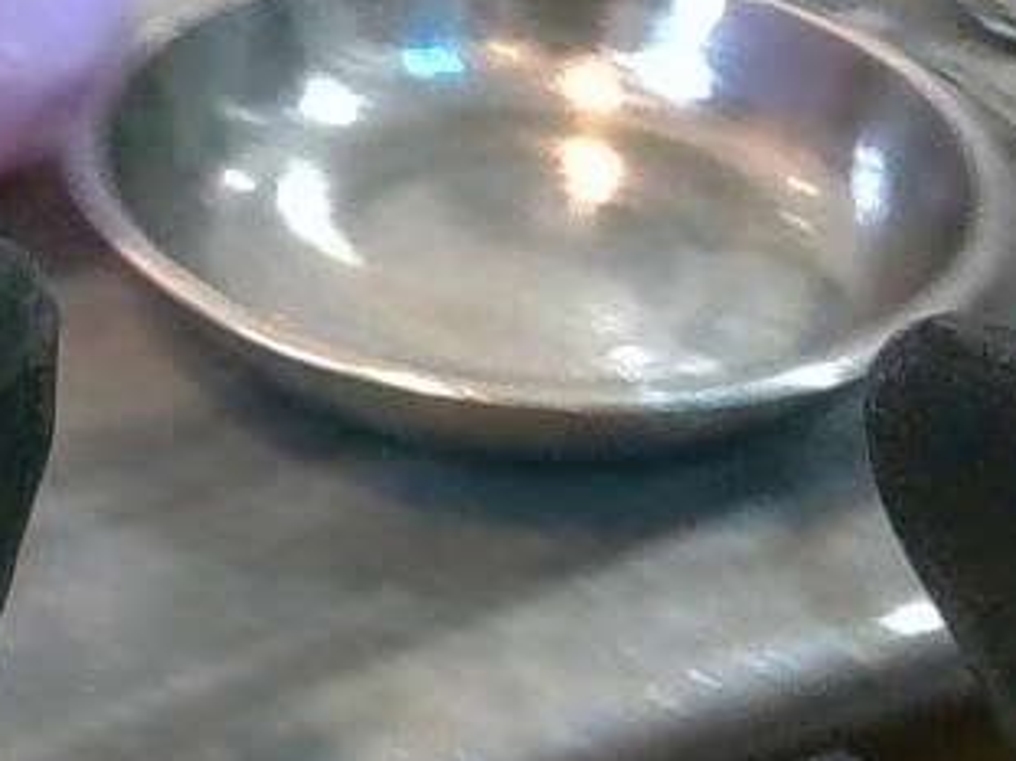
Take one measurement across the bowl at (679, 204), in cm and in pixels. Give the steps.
Physical size ≈ 14.8 cm
Opposite edges: (83, 204), (1007, 204)
Apparent size = 1007 - 83 = 924 px
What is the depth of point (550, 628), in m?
0.179
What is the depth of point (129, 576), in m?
0.184
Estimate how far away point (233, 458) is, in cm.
20.3
